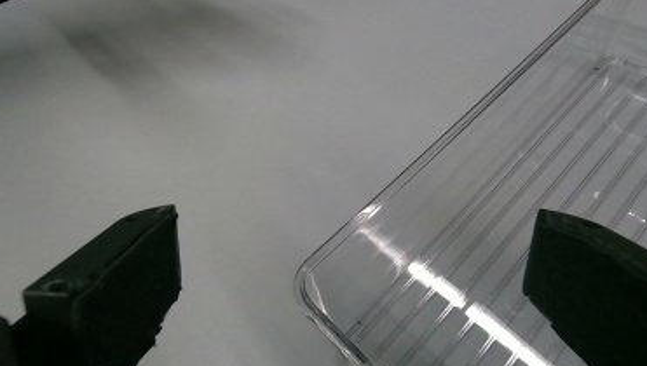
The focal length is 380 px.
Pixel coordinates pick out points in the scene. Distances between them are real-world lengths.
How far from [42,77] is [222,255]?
0.920 ft

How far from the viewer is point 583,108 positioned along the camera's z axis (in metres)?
0.220

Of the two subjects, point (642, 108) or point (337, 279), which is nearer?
point (337, 279)

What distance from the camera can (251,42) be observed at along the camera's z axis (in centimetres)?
31.3

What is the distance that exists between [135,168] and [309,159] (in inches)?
4.75

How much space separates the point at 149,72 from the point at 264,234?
0.653ft

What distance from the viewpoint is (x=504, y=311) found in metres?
0.164

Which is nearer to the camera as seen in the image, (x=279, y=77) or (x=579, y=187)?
(x=579, y=187)

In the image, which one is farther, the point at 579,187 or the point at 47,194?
the point at 47,194

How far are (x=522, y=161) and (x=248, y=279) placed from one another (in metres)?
0.158

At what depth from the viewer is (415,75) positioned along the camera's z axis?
0.258 m

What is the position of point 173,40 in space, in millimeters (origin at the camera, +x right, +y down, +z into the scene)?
(-133, -126, 335)

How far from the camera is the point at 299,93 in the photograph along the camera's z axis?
0.267 meters

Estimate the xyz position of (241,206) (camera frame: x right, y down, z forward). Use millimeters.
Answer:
(-48, 14, 219)

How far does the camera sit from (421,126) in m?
0.232

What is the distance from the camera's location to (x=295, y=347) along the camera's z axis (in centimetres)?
16.9

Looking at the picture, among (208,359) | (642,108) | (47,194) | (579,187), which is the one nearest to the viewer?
(208,359)

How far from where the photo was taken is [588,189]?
19.1cm

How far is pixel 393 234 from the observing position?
0.193m

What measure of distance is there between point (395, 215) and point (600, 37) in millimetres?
187

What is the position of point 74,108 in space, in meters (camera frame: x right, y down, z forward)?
(-0.204, -0.061, 0.304)

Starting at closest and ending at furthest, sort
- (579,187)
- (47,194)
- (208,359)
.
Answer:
(208,359) < (579,187) < (47,194)

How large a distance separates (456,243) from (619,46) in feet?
0.580
